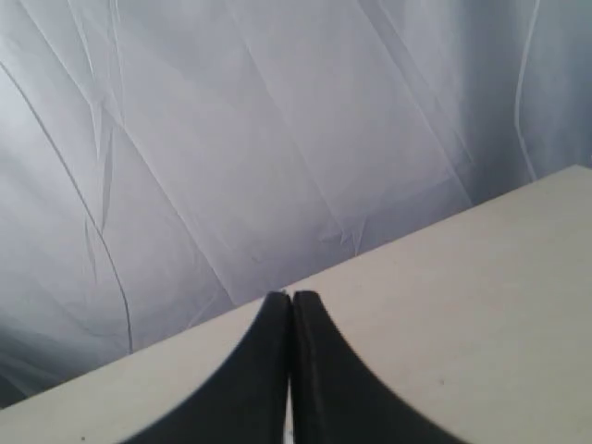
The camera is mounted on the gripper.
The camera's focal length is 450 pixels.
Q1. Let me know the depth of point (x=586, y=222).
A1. 52.7 centimeters

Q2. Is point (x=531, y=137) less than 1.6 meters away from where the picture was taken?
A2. Yes

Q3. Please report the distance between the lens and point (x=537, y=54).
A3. 70.5 centimeters

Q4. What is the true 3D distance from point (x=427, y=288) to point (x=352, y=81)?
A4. 35.8 centimeters

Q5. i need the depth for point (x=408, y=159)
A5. 76.8 centimeters

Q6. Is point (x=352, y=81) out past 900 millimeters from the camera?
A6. No

